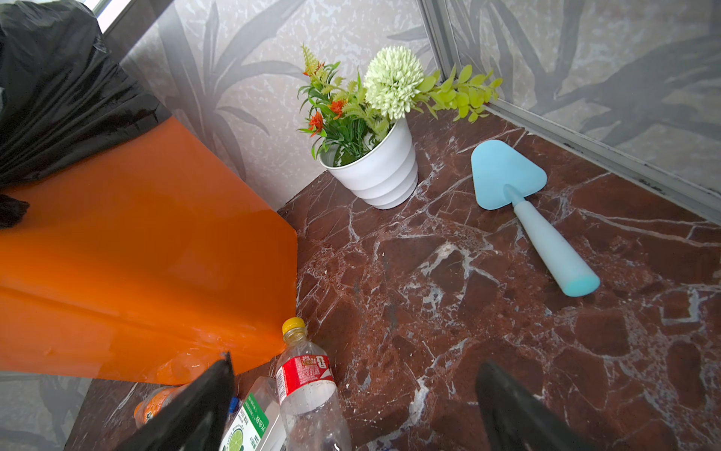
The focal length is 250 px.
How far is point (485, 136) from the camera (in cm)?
36.9
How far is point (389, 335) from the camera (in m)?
0.298
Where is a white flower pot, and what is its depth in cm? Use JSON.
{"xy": [381, 177], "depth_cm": 33.3}
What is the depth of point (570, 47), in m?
0.288
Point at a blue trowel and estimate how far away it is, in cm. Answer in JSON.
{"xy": [509, 177], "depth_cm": 30.8}
